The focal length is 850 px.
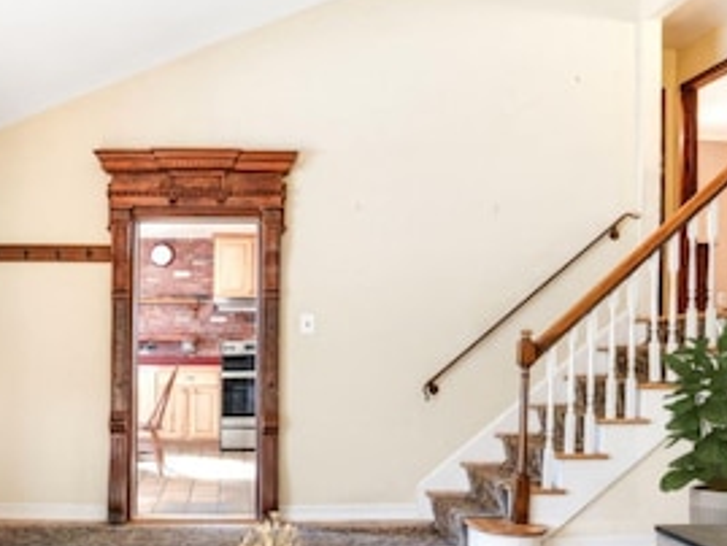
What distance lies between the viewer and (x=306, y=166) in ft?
18.0

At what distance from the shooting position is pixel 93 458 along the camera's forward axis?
531cm

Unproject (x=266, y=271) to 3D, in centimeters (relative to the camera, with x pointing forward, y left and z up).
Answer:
(536, 62, 0)

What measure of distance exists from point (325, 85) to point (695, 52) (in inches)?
121

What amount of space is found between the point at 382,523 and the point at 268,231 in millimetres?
1977

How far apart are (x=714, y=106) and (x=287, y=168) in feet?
12.0

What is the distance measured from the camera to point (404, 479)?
5.37m

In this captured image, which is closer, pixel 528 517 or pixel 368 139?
pixel 528 517

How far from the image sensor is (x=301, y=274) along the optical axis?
543 centimetres

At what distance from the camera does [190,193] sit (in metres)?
5.37

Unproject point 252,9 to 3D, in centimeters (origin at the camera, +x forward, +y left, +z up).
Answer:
(527, 67, 157)

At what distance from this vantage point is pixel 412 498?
536 centimetres

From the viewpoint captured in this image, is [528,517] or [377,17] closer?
[528,517]

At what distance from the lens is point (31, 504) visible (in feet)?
17.3

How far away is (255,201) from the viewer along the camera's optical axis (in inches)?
212

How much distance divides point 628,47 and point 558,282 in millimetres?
1634

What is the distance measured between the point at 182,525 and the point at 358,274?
1.93 m

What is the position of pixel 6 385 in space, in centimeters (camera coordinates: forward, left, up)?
(533, 228, -72)

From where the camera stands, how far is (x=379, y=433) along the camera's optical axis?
5386 millimetres

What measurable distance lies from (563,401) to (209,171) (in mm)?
2662
